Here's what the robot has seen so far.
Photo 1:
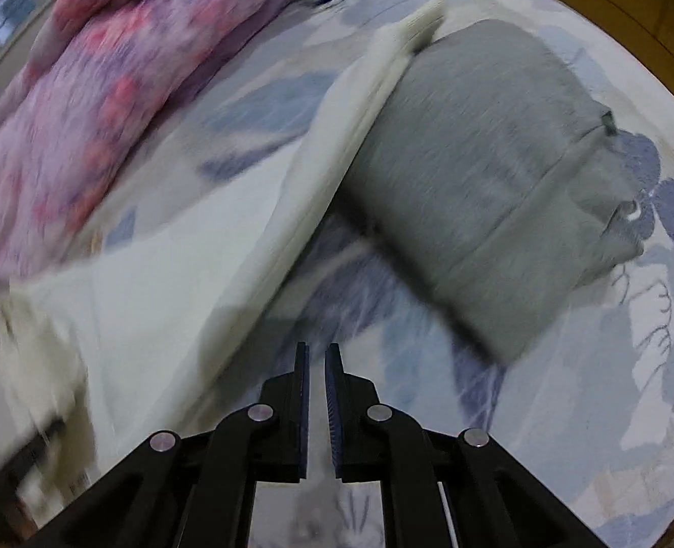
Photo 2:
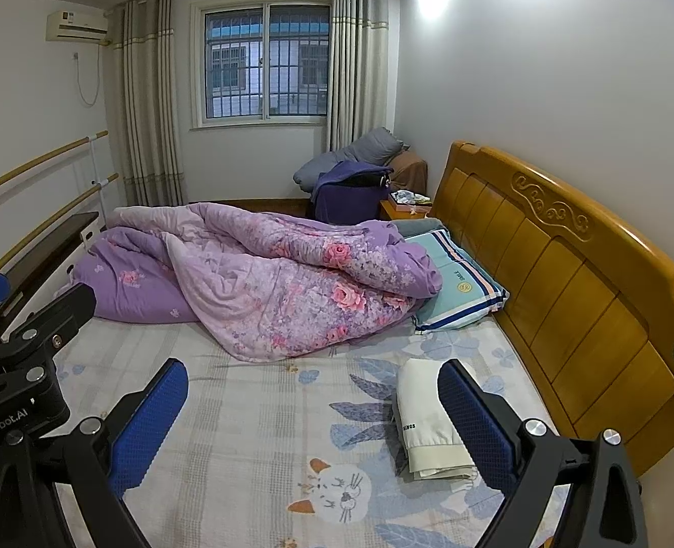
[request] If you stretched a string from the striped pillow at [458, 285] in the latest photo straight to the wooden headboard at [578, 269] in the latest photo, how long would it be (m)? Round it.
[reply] 0.51 m
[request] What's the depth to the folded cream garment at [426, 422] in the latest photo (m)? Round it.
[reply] 0.67 m
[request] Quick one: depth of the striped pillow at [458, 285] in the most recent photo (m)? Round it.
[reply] 1.17 m
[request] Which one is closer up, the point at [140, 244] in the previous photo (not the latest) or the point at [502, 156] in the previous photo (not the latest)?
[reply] The point at [502, 156] in the previous photo (not the latest)
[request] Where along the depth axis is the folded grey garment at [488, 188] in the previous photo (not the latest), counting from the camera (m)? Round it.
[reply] 0.16 m
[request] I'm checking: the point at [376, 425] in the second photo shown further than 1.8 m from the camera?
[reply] No
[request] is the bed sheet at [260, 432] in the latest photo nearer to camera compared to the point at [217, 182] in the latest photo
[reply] Yes
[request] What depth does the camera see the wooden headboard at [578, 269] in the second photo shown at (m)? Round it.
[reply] 0.74 m
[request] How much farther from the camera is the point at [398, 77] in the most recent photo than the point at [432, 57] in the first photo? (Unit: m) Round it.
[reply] 2.51 m
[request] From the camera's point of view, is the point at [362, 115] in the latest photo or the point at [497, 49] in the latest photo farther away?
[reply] The point at [362, 115] in the latest photo
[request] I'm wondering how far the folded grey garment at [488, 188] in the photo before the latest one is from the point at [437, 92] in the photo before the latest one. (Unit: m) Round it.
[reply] 0.07 m
